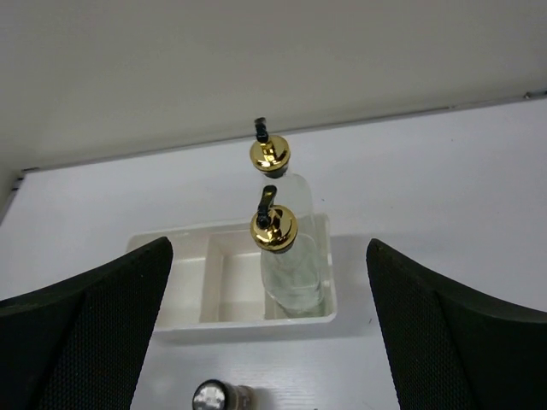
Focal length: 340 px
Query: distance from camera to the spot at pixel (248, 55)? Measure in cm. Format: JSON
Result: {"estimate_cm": 53.6}
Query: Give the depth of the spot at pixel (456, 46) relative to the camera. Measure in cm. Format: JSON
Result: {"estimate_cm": 51.8}
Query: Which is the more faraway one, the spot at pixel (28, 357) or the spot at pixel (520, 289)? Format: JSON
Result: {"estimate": "spot at pixel (520, 289)"}
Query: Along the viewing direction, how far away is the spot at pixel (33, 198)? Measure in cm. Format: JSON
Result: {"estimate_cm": 73.1}
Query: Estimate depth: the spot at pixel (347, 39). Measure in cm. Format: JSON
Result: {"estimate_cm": 51.0}
